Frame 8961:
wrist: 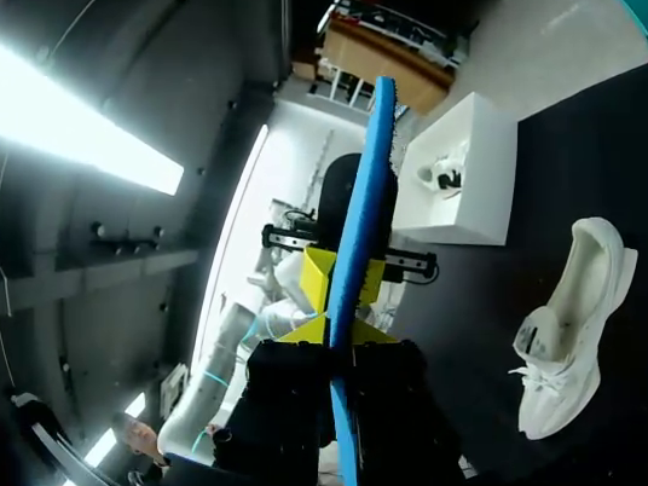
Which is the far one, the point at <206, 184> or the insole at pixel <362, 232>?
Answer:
the point at <206, 184>
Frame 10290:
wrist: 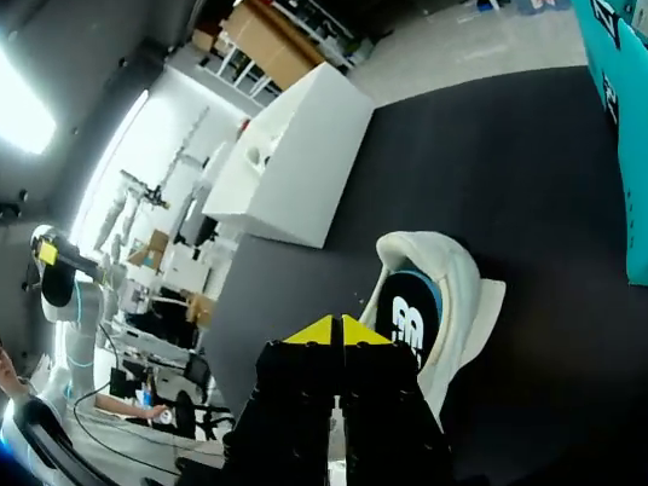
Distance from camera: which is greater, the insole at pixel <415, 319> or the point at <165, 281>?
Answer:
the point at <165, 281>
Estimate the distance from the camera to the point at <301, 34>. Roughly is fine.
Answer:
243 centimeters
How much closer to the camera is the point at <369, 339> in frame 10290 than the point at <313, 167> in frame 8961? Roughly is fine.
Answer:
459 centimeters
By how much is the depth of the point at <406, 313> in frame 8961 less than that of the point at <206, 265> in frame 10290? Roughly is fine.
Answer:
280 centimeters
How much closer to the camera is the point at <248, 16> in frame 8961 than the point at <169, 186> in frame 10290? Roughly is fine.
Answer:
105 centimeters
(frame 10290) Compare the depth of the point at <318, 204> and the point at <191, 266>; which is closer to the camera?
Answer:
the point at <318, 204>
